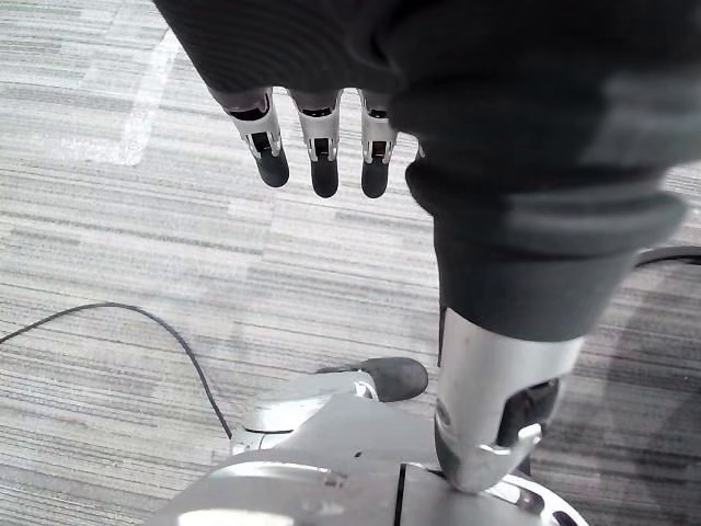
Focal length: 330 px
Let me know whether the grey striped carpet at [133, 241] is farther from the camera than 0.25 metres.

yes

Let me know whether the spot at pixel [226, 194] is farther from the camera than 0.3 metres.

yes

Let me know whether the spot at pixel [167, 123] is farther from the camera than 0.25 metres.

yes

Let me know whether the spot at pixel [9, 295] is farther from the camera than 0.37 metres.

yes

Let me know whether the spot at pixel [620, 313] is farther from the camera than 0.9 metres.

no

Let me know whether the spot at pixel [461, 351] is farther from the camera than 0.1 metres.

no

